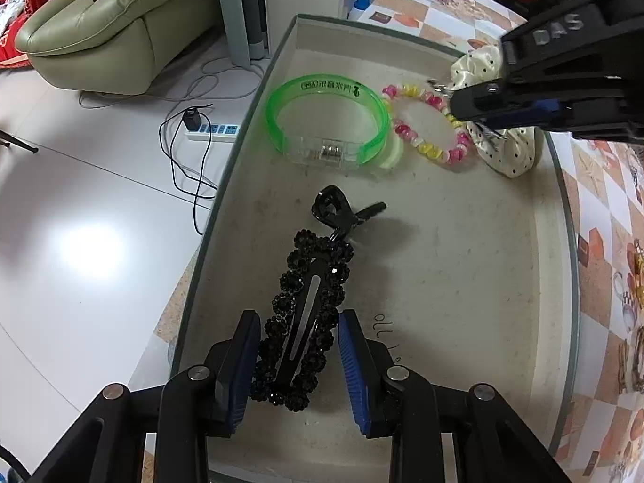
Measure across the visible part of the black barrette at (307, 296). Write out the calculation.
Physical span ≈ 2.7 cm
Edges: (280, 286), (336, 308)
Span in pixels = sqrt((336 - 280)^2 + (308 - 286)^2) = 60 px
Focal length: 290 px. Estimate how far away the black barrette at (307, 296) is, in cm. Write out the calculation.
Depth = focal length * physical span / span in pixels = 290 * 2.7 / 60 = 13.1 cm
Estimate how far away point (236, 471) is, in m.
0.095
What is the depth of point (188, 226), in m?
0.769
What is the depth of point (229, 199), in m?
0.138
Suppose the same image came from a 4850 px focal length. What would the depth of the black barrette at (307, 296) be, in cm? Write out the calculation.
Depth = focal length * physical span / span in pixels = 4850 * 2.7 / 60 = 218.2 cm
